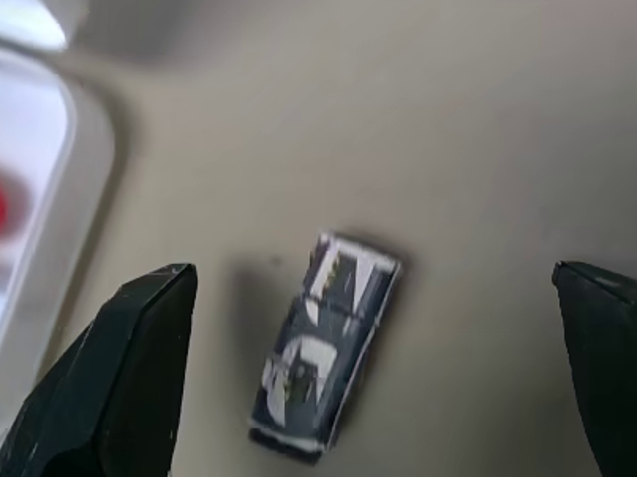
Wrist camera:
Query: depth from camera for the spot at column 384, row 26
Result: Roughly 13.2 centimetres.
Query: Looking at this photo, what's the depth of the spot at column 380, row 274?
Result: Roughly 11.9 centimetres.
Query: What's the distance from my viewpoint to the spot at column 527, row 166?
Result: Roughly 12.5 centimetres.
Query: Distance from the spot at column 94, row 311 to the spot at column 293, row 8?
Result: Roughly 7.9 centimetres.
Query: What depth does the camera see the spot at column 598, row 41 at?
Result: Roughly 12.5 centimetres.
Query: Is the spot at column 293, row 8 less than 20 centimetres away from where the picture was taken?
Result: Yes.
